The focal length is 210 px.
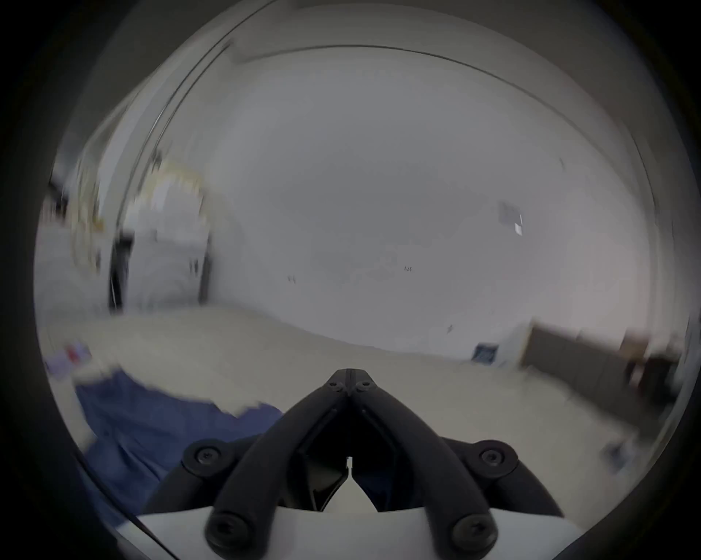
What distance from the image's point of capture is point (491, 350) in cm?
111.9

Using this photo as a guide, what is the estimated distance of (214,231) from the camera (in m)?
1.218

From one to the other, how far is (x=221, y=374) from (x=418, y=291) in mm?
1033

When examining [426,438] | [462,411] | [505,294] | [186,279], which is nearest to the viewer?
[426,438]

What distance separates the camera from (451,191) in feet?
3.673

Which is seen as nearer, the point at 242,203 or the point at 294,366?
the point at 294,366

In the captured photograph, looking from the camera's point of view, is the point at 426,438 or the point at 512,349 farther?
the point at 512,349

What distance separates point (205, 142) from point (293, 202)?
1158mm

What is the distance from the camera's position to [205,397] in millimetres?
332

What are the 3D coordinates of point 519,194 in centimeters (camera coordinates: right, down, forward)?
(121.8, -62.7, 108.3)

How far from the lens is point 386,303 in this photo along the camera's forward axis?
1158 mm

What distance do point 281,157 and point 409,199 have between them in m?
0.888

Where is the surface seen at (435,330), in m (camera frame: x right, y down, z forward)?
(0.504, 0.300, 1.147)

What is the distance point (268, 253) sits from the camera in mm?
1194

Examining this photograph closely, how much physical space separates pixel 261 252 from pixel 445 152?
1366 millimetres

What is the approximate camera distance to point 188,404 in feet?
0.916

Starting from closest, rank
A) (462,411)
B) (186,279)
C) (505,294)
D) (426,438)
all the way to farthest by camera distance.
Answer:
1. (426,438)
2. (462,411)
3. (186,279)
4. (505,294)

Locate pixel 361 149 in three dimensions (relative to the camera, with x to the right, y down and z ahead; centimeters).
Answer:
(6.6, -83.5, 114.7)

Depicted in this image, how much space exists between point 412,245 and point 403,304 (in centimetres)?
33.9

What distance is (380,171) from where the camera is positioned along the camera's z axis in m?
1.144

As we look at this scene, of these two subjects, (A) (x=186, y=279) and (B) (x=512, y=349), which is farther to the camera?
(B) (x=512, y=349)

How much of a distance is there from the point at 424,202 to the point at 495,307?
814 mm

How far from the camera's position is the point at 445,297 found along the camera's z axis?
1140 mm
